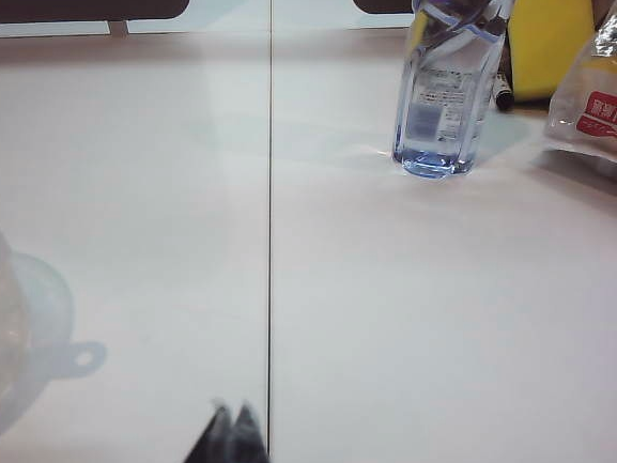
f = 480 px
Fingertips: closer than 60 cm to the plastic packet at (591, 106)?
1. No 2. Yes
2
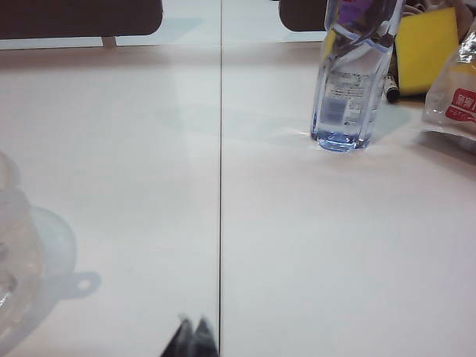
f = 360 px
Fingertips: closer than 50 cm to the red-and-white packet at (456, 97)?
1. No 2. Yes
2
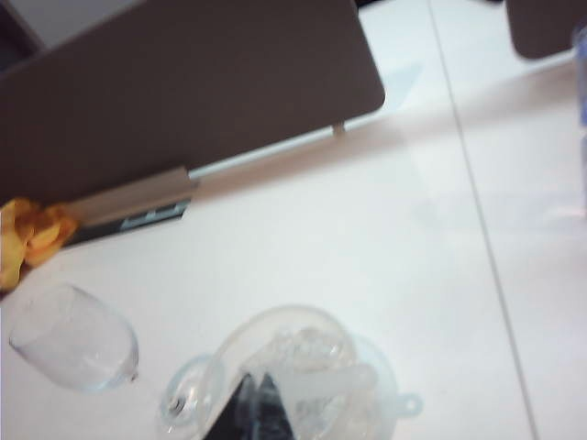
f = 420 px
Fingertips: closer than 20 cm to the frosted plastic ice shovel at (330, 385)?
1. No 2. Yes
1
